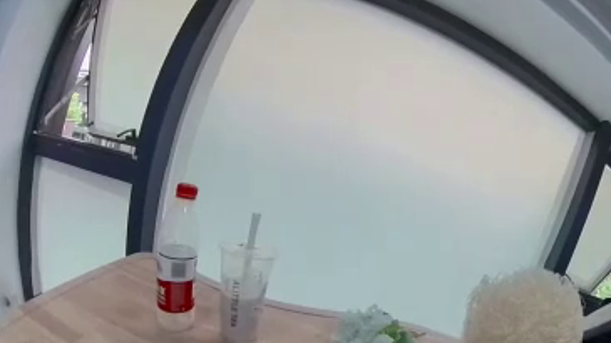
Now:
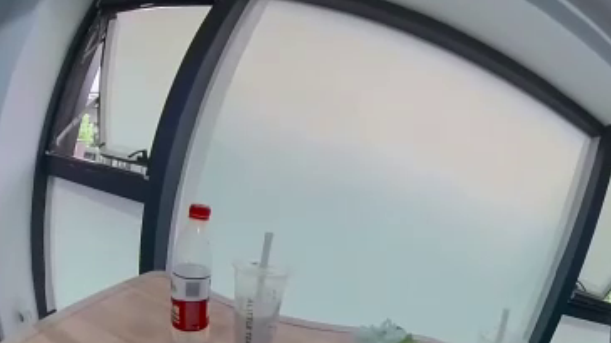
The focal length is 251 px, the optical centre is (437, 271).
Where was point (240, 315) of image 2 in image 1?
[226, 297]
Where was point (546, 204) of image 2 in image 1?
[537, 197]
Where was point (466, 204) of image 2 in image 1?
[457, 193]
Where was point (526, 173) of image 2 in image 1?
[519, 164]
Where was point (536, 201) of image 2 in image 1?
[527, 193]
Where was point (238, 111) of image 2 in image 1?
[230, 90]
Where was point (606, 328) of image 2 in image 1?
hidden
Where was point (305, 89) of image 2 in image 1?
[299, 70]
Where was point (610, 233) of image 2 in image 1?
[599, 228]
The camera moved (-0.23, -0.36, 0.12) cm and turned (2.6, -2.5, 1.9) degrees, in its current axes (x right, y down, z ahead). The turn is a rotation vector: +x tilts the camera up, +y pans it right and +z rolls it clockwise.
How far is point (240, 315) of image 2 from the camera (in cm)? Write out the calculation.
In image 1: (226, 297)
Lens distortion: too large to triangulate
Depth ≈ 31.8 cm
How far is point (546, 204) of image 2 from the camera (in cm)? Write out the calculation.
In image 1: (537, 197)
Lens distortion: too large to triangulate
Depth ≈ 106.0 cm
